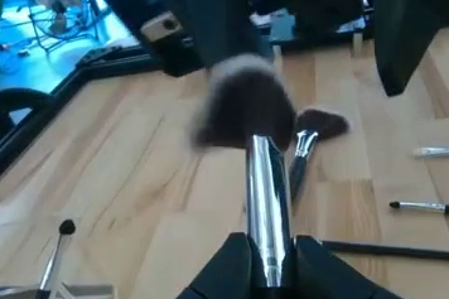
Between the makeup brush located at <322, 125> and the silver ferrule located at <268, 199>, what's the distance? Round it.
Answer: It's about 30 cm.
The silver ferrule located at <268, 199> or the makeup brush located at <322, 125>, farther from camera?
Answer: My answer is the makeup brush.
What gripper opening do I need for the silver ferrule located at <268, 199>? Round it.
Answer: My estimate is 1 cm.
